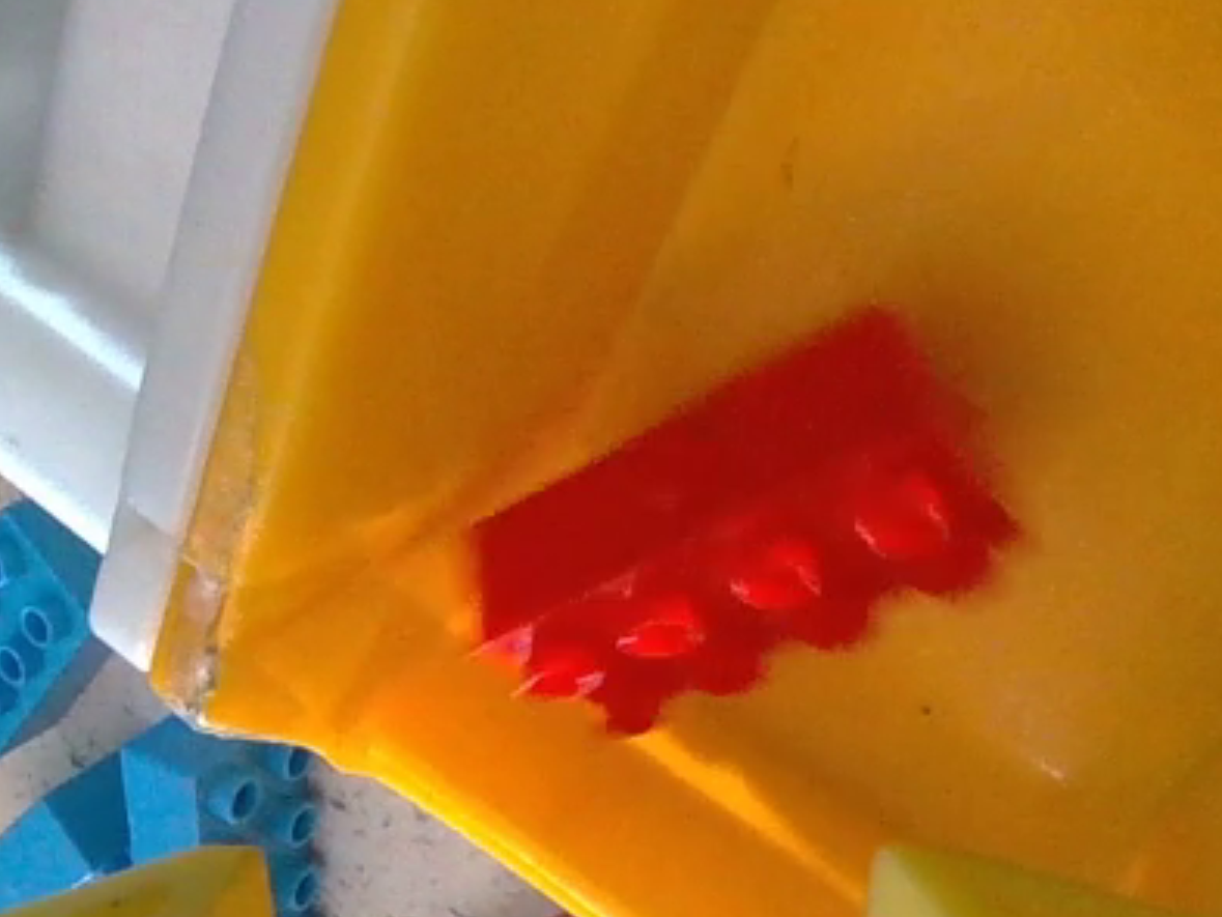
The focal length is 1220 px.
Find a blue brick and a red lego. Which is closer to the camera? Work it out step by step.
Blue brick: at (7, 657), depth ≈ 26.0 cm
Red lego: at (816, 489), depth ≈ 13.6 cm
Compare the depths: 13.6 < 26.0
Answer: red lego
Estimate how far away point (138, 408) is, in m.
0.13
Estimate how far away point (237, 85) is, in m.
0.11
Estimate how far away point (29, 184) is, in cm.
23.1
